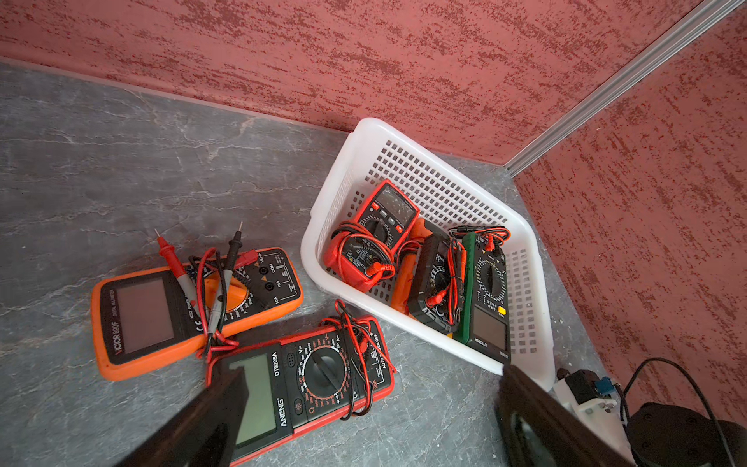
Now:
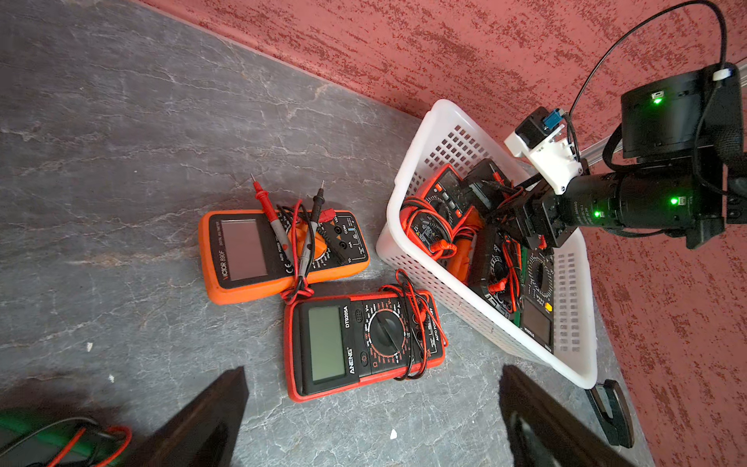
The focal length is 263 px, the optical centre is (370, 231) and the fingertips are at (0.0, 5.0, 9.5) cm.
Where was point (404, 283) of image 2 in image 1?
[342, 315]
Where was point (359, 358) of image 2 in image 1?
[293, 407]
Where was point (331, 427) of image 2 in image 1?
out of view
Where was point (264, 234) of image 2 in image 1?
[172, 292]
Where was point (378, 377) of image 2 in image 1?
[316, 423]
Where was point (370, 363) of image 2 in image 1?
[306, 410]
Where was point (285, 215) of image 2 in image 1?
[195, 267]
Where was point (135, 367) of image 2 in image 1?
out of view
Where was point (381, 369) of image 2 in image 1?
[319, 413]
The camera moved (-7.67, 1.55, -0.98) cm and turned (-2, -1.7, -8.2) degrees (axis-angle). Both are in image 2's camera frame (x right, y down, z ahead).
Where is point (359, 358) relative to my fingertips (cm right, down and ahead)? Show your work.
In image 1: (293, 407)
Lens distortion: small
With the camera's turn undone = (293, 407) rotated by (2, 1.7, 8.2) degrees = (280, 381)
Parallax in x = 280 - 359 = -79 px
Pixels from centre = 280 - 370 = -90 px
Depth = (focal length * move right - pixels from centre * move ahead) / parallax = (263 * (-7.67) - (-90) * (-0.98)) / (-79) = (-2017.21 - 88.2) / (-79) = -2105.41 / (-79) = 26.7 cm
Right of the camera ~ -1.1 cm
Down from the camera ~ 12.0 cm
From the fingertips = (right, down, depth) - fingertips = (-1.1, 12.0, 26.7) - (0.0, 5.0, 9.5) = (-1.1, 7.0, 17.2) cm
Between the fingers? no
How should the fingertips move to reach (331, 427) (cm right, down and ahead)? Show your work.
In image 1: out of view, so can't triangulate
Depth ~ 26.5 cm
Right of the camera ~ -4.0 cm
Down from the camera ~ 18.5 cm
From the fingertips = (right, down, depth) - fingertips = (-4.0, 18.5, 26.5) - (0.0, 5.0, 9.5) = (-4.0, 13.5, 17.0) cm
Between the fingers? no
